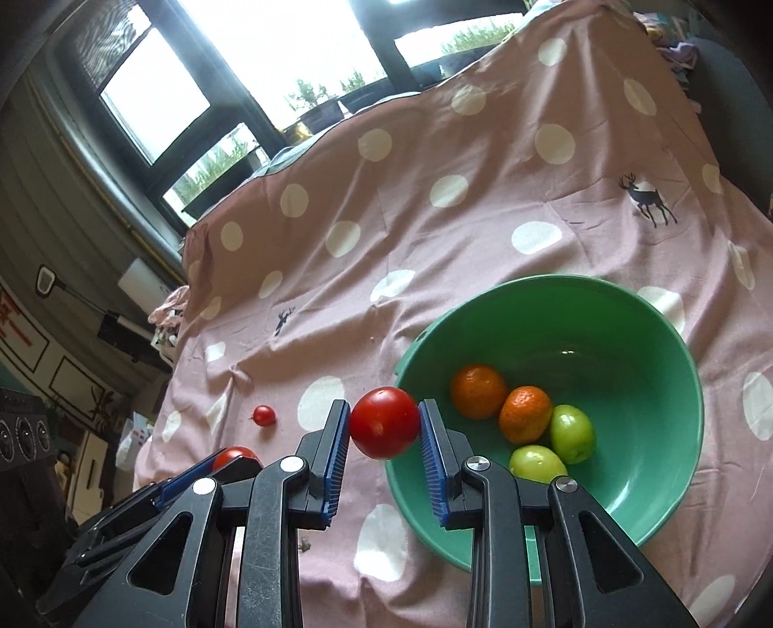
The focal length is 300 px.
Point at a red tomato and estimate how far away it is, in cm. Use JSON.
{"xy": [385, 423], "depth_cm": 10.6}
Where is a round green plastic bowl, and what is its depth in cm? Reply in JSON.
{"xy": [580, 338], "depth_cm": 20.4}
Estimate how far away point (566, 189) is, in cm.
34.1
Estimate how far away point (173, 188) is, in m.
1.051
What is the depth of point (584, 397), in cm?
19.6
